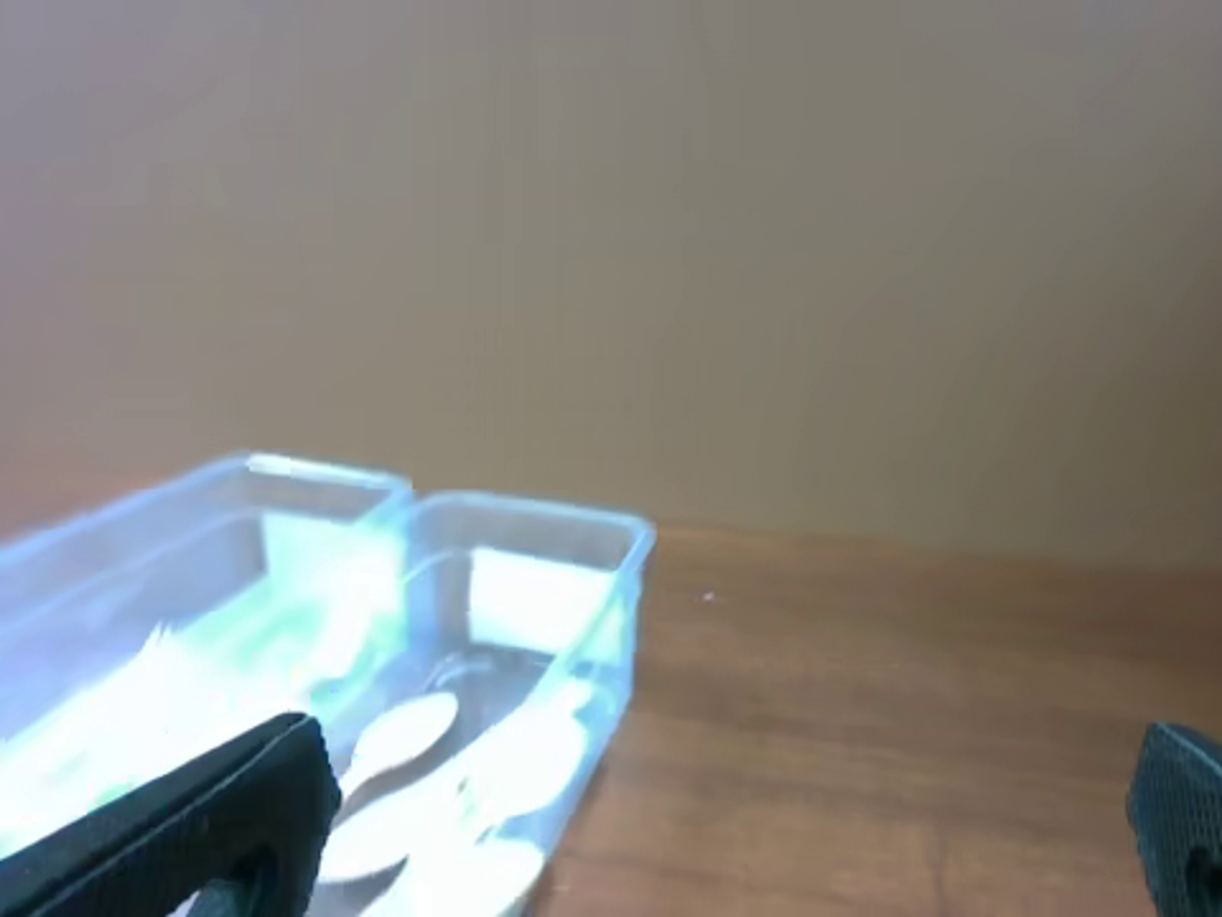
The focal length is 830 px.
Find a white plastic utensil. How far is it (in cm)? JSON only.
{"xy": [408, 729], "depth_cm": 40.6}
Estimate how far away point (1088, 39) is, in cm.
50.3
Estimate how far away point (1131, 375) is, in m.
0.58
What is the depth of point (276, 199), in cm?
59.7
